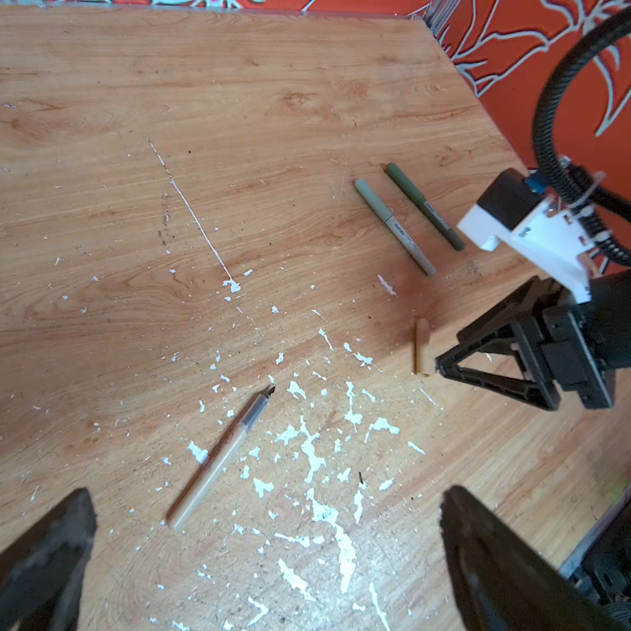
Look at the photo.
Looking at a see-through print of this image from the printed side, is the dark green pen at x=425, y=206 to the right or left of the beige pen at x=217, y=459?
a. left
b. right
b. right
Suppose the dark green pen at x=425, y=206 and the beige pen at x=217, y=459 were aligned directly in front of the lens, one behind the other. Which would hide the other, the dark green pen at x=425, y=206 or the beige pen at x=217, y=459?
a. the beige pen
b. the dark green pen
a. the beige pen
If I tell someone standing where the camera is to look left of the pale green pen at x=395, y=226 to find the beige pen at x=217, y=459, is that correct advice?
a. yes
b. no
a. yes
If someone wrongly assumed the beige pen at x=217, y=459 and the dark green pen at x=425, y=206 were equally far from the camera, would they overestimate or underestimate how big the dark green pen at x=425, y=206 is compared with the beige pen at x=217, y=459?
a. overestimate
b. underestimate
b. underestimate
